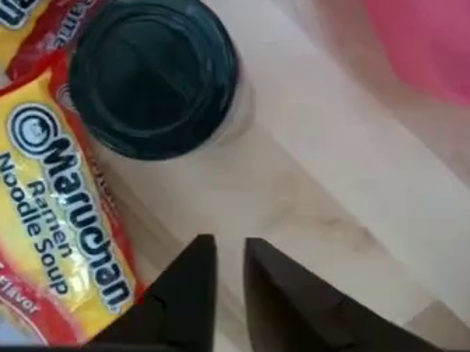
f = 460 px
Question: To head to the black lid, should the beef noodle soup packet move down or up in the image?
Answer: up

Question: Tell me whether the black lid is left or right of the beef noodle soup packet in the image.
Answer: right

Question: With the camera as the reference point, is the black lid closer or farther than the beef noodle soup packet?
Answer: closer

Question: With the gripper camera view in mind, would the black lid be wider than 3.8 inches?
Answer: no

